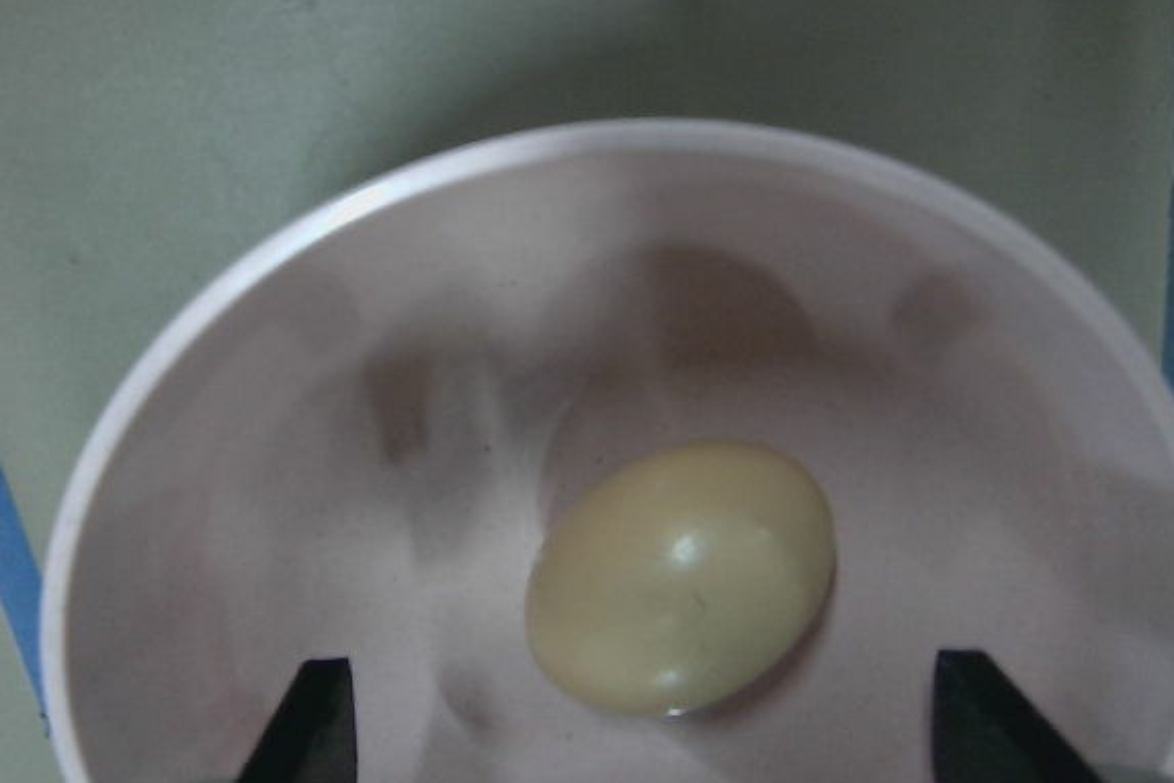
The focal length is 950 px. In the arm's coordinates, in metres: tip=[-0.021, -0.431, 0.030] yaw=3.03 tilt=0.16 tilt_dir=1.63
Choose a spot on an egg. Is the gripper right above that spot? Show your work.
Egg: pixel (683, 577)
Where the gripper would land: (636, 680)
Gap right in the picture ≈ 0.008 m
Gap up in the picture ≈ 0.019 m
Picture right, in the arm's axes = (cos(yaw), sin(yaw)) = (cos(3.03), sin(3.03)) = (-0.994, 0.111)
Picture up, in the arm's axes = (-sin(yaw), cos(yaw)) = (-0.111, -0.994)
Move = gap right × picture right + gap up × picture up = 0.008 × (-0.994, 0.111) + 0.019 × (-0.111, -0.994) = (-0.010, -0.018) m
Target = tip + move = (-0.021, -0.431) + (-0.010, -0.018) = (-0.031, -0.449) m
Length of the move = √((-0.010)² + (-0.018)²) = 0.021 m
Lined up (within 0.02 m)? 0.021 ≥ 0.02, so no
